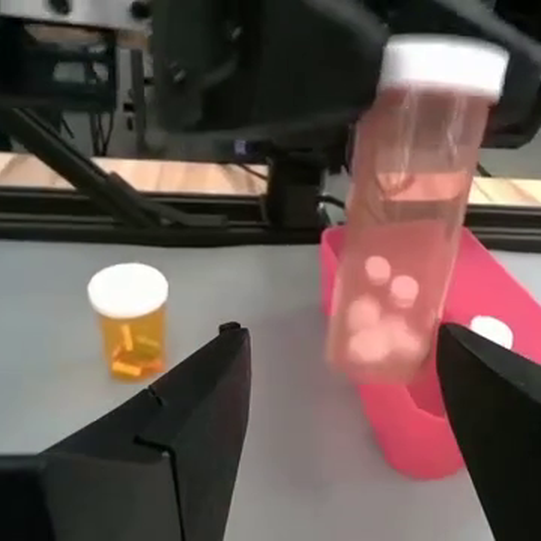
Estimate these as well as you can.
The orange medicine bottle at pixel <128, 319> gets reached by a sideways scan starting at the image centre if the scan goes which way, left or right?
left
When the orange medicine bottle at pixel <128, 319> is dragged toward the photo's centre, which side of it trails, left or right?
left
